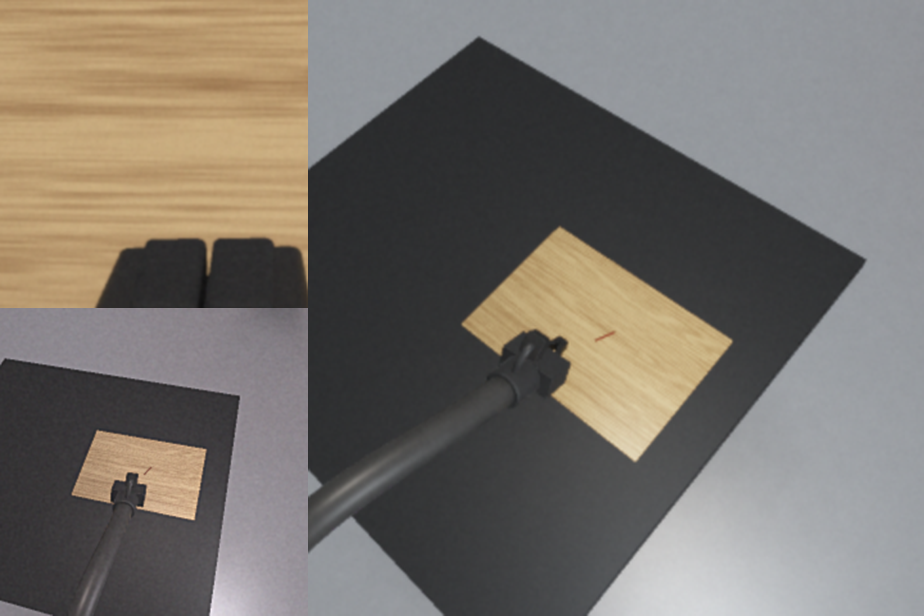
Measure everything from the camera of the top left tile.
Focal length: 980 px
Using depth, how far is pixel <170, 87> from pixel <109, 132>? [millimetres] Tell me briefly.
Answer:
18 millimetres or so.
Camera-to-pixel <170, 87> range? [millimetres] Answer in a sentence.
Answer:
I'd say 227 millimetres.
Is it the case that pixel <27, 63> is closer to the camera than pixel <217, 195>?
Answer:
No
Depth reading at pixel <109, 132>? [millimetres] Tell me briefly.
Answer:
Roughly 222 millimetres from the viewpoint.
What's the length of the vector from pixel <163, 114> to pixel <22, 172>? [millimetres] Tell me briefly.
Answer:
33 millimetres or so.
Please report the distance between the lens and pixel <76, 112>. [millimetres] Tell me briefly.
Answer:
About 227 millimetres.
